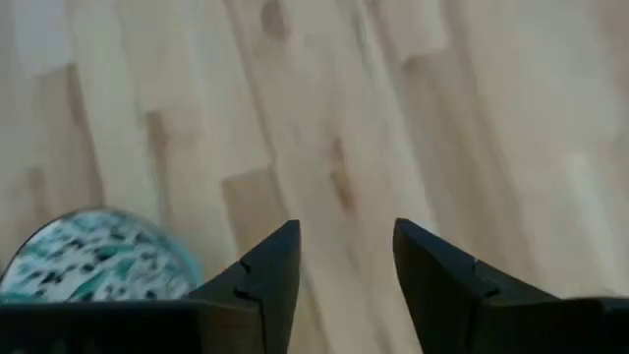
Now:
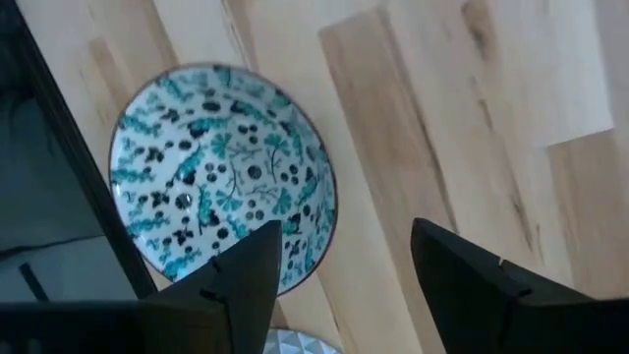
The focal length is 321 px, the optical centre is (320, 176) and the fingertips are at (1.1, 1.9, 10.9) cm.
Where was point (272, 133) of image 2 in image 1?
[169, 262]
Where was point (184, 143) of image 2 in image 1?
[87, 266]
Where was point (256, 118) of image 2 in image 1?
[158, 246]
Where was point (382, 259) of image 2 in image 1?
out of view
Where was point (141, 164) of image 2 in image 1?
[34, 287]
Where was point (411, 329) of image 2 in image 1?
out of view
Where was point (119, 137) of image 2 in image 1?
[16, 263]
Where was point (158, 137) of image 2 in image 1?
[59, 262]
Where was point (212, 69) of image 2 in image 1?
[111, 214]
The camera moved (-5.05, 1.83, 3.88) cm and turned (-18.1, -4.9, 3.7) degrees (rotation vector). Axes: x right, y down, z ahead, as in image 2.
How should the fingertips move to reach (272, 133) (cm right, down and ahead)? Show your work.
Match in image 1: (169, 262)
Lens distortion: small
With the camera's turn undone = (169, 262) rotated by (18.1, 4.9, -3.7) degrees = (208, 165)
Shift in x = 208 - 272 = -64 px
Pixels from centre = 208 - 320 = -112 px
Depth = (focal length × move right - pixels from centre × move ahead) / shift = (321 × (-5.05) - (-112) × 3.88) / (-64) = (-1621.05 - (-434.56)) / (-64) = -1186.49 / (-64) = 18.5 cm
Right of the camera = (x - centre x) × depth / focal length = (272 - 320) × 18.5 / 321 = -2.8 cm
Down from the camera = (y - centre y) × depth / focal length = (133 - 176) × 18.5 / 321 = -2.5 cm
From the fingertips = (right, down, depth) - fingertips = (-2.8, -2.5, 18.5) - (1.1, 1.9, 10.9) = (-3.9, -4.4, 7.6) cm
Between the fingers? no
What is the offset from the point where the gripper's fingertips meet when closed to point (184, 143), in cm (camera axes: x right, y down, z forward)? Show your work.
Match in image 1: (87, 266)
Lens distortion: small
With the camera's turn undone = (87, 266) rotated by (18.1, 4.9, -3.7) degrees = (137, 173)
Shift in x = 137 - 184 = -47 px
Pixels from centre = 137 - 320 = -183 px
Depth = (focal length × move right - pixels from centre × move ahead) / shift = (321 × (-5.05) - (-183) × 3.88) / (-47) = (-1621.05 - (-710.04)) / (-47) = -911.01 / (-47) = 19.4 cm
Right of the camera = (x - centre x) × depth / focal length = (184 - 320) × 19.4 / 321 = -8.2 cm
Down from the camera = (y - centre y) × depth / focal length = (143 - 176) × 19.4 / 321 = -2.0 cm
From the fingertips = (right, down, depth) - fingertips = (-8.2, -2.0, 19.4) - (1.1, 1.9, 10.9) = (-9.3, -3.9, 8.5) cm
Between the fingers? no
